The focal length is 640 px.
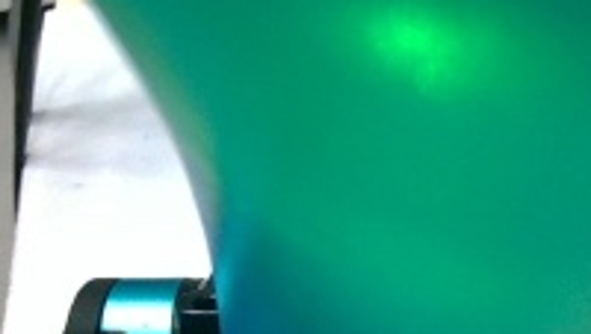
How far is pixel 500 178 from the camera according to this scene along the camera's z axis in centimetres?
4.8

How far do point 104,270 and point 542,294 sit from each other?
0.694 ft

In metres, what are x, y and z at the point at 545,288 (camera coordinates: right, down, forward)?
(0.020, 0.010, 0.049)

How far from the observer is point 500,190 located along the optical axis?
0.157ft

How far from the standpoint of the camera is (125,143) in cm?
30.1

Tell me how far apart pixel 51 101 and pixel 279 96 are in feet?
1.023

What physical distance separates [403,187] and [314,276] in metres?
0.012

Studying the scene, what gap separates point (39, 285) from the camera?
23.8 centimetres

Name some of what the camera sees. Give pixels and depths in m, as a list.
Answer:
- blue-green bottle [557,175]: 0.047 m

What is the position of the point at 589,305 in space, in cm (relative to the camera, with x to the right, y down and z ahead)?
(2.4, 1.1, 5.0)

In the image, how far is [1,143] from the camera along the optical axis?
68.59 inches

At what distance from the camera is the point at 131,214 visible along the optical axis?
0.861 ft

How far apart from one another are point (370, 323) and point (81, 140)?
10.85 inches

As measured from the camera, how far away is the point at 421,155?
0.159ft

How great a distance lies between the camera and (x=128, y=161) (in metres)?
0.290
